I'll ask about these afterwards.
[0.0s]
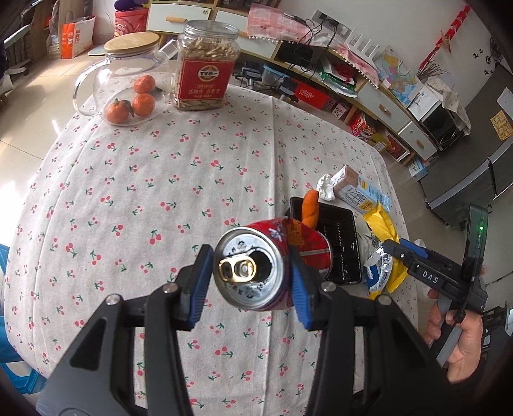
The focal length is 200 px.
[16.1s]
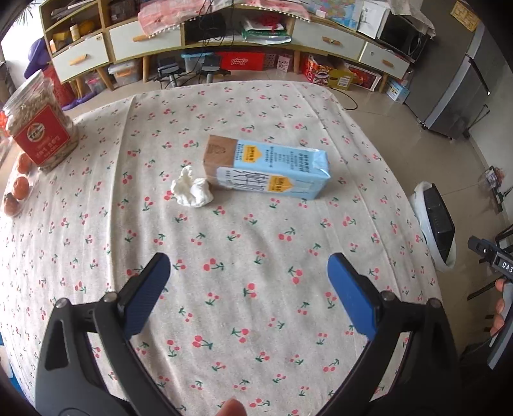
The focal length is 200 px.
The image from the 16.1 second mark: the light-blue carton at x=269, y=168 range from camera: 16.9 centimetres.
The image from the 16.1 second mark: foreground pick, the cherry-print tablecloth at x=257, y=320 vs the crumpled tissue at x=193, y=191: The cherry-print tablecloth.
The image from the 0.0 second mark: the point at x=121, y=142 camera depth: 23.0 centimetres.
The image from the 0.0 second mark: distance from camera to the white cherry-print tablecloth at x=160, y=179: 22.7 centimetres.
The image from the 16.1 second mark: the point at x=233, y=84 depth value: 30.8 centimetres.
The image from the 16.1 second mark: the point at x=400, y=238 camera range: 20.0 centimetres.
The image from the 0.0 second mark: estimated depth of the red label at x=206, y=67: 23.3 centimetres.
